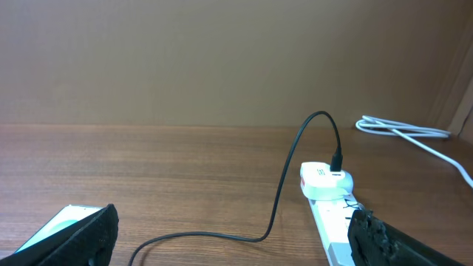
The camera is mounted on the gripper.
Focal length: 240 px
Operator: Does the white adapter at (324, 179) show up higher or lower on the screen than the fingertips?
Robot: higher
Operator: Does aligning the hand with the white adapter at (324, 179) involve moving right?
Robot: yes
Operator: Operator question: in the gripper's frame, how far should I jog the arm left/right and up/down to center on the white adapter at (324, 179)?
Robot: right 0.128 meters; down 0.132 meters
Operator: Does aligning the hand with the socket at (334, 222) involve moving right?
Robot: yes
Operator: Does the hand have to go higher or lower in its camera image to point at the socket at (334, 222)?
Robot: down
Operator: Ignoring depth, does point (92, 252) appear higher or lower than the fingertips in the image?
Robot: lower
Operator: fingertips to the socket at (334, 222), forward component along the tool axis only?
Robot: 0.163 meters
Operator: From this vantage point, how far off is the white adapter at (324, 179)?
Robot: 0.341 meters
